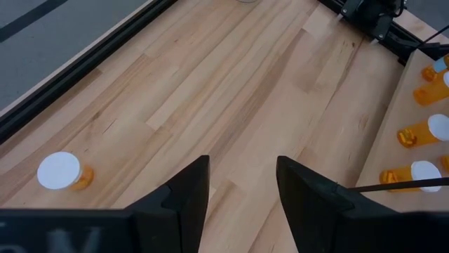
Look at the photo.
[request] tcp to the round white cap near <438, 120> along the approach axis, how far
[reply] Roughly 26.0 cm.
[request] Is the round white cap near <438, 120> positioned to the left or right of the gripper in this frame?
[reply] I'm going with right.
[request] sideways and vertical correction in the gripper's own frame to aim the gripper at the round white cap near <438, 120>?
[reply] You'd move 34.2 cm right and 5.9 cm down.
